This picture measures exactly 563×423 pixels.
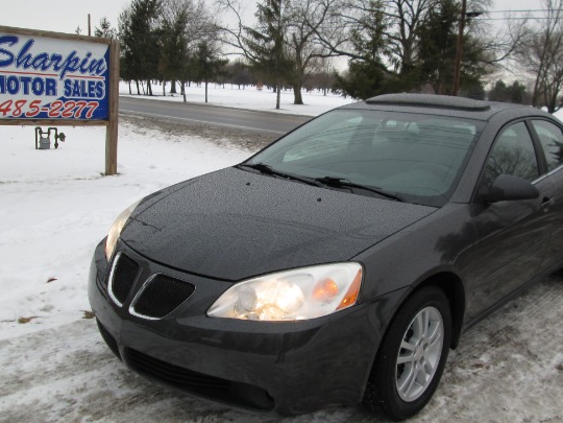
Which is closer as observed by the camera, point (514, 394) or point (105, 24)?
point (514, 394)

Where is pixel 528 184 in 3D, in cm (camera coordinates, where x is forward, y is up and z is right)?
(295, 15, 139)

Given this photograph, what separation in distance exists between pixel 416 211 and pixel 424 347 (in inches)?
26.6

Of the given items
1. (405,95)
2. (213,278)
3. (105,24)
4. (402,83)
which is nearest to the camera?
(213,278)

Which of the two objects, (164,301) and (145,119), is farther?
(145,119)

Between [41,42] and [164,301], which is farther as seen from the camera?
[41,42]

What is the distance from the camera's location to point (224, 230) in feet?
8.39

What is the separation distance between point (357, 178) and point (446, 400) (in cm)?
132

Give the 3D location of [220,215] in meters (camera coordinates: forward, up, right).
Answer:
(2.73, -0.02, -0.31)

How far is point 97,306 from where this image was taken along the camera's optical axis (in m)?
2.65

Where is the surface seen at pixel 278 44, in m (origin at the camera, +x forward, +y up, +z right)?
(38.58, 12.26, -0.19)

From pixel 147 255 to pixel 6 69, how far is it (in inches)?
219

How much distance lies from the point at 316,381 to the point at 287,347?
0.21 m

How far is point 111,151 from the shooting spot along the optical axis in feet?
26.5

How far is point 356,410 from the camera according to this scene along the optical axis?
2.64 m

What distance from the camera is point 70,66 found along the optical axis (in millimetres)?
7361

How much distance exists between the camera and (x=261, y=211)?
9.02 feet

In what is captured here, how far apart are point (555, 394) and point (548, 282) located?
1.94 m

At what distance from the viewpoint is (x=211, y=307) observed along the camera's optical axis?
2188 millimetres

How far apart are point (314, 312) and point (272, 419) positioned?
0.60 meters

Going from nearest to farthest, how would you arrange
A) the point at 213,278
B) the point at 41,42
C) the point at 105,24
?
the point at 213,278 → the point at 41,42 → the point at 105,24

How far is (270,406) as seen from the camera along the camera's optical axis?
219 centimetres

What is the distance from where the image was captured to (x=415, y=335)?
2.56 m
